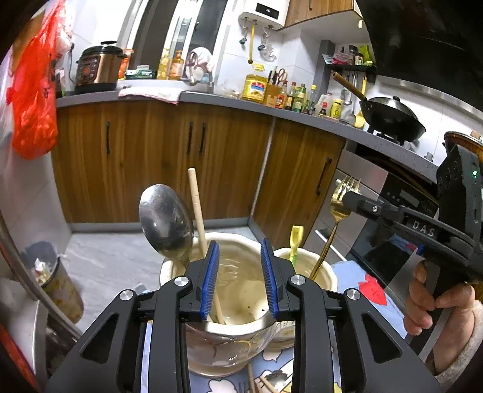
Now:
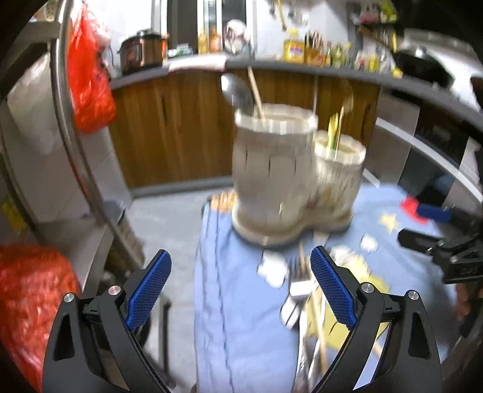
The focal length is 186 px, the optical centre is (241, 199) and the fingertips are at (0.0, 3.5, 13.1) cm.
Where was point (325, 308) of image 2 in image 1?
out of view
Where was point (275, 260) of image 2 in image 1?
[222, 387]
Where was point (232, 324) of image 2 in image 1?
out of view
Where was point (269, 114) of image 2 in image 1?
[213, 235]
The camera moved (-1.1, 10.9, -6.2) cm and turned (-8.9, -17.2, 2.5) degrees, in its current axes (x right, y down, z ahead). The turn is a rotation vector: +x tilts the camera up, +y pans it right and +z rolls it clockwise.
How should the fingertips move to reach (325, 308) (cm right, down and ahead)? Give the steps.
Same point in image 1: out of view, so can't triangulate
Depth by eye ≈ 16.0 cm
Right of the camera ≈ 9.0 cm
Down from the camera ≈ 11.7 cm
From the fingertips = (right, down, depth) - fingertips = (9.0, 11.7, 16.0) - (0.0, 3.5, 13.1) = (9.0, 8.2, 2.9) cm
Between the fingers? no
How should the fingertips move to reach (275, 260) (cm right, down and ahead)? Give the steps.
Same point in image 1: (222, 387)
Lens distortion: too large to triangulate
Depth by eye ≈ 21.5 cm
Right of the camera ≈ 4.1 cm
Down from the camera ≈ 7.3 cm
From the fingertips = (right, down, depth) - fingertips = (4.1, 7.3, 21.5) - (0.0, 3.5, 13.1) = (4.1, 3.8, 8.4) cm
Between the fingers? no
